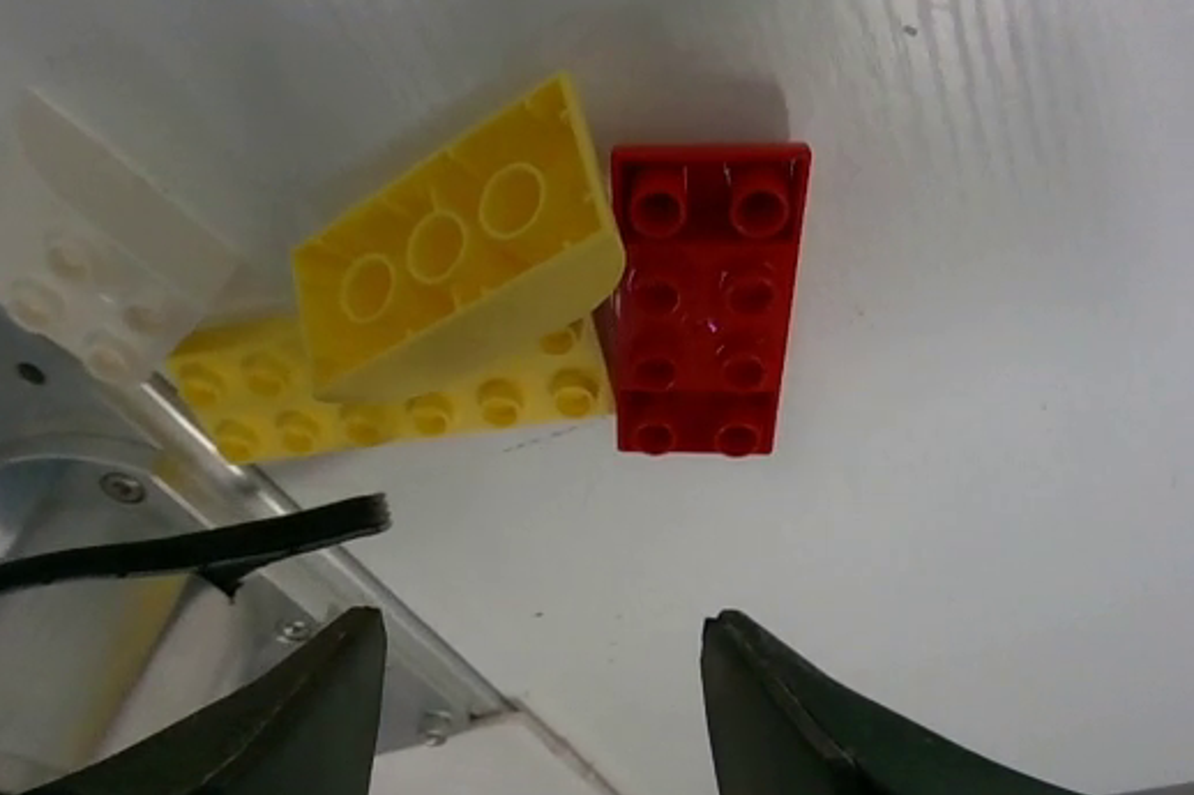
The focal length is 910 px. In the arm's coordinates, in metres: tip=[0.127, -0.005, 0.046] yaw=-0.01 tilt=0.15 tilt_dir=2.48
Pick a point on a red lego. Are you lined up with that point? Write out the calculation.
Red lego: at (694, 323)
Spot straight below the gripper: (570, 421)
Error right in the image ≈ 0.022 m
Error up in the image ≈ 0.030 m
Image right, in the arm's axes = (cos(yaw), sin(yaw)) = (cos(-0.01), sin(-0.01)) = (1.000, -0.010)
Image up, in the arm's axes = (-sin(yaw), cos(yaw)) = (0.010, 1.000)
Move = error right · image right + error up · image up = 0.022 · (1.000, -0.010) + 0.030 · (0.010, 1.000) = (0.022, 0.030) m
Target = tip + move = (0.127, -0.005) + (0.022, 0.030) = (0.149, 0.025) m
Length of the move = √(0.022² + 0.030²) = 0.037 m
Lined up (within 0.02 m)? 0.037 ≥ 0.02, so no
